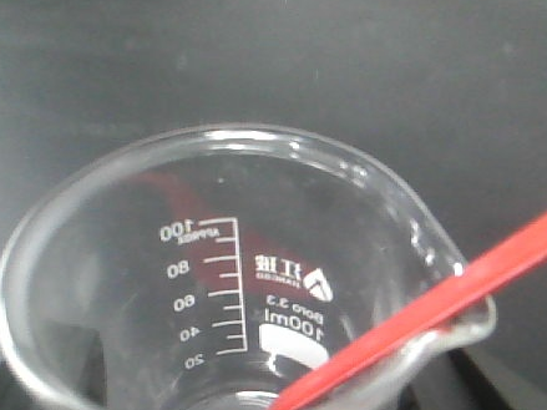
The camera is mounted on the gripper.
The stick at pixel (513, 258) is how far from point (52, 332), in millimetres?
67 millimetres.
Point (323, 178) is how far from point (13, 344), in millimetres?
62 millimetres.
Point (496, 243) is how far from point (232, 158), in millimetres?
108 millimetres.
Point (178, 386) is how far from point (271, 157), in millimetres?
57 millimetres.
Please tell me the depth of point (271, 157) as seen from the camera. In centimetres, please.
12.0 centimetres.
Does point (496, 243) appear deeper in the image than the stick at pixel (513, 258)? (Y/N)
Y.
